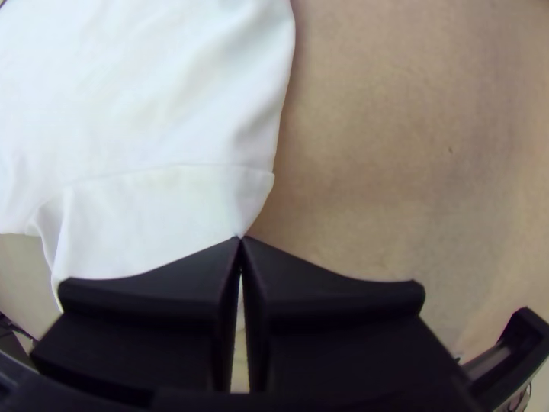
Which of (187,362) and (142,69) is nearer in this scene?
(187,362)

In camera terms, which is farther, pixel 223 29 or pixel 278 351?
pixel 223 29

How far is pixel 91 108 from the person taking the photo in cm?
13.0

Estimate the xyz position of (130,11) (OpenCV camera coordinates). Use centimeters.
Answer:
(-8.7, -11.9, 11.0)

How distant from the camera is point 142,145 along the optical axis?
13.4 cm

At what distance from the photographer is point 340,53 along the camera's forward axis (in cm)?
11.6

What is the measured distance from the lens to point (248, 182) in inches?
5.14

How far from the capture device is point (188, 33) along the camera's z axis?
0.378ft

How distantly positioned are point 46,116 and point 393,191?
24.6 centimetres

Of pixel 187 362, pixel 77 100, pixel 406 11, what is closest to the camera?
pixel 187 362

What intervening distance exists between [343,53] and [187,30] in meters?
0.086

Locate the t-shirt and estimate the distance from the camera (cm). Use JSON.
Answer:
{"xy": [127, 222], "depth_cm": 14.4}

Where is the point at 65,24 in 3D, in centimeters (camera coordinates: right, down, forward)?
(-15.2, -13.1, 11.1)

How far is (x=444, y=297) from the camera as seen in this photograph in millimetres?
157

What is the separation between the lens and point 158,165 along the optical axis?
132 millimetres

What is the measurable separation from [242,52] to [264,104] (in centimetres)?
3.2

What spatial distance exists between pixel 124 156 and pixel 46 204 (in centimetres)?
9.3

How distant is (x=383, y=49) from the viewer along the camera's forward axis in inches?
4.44
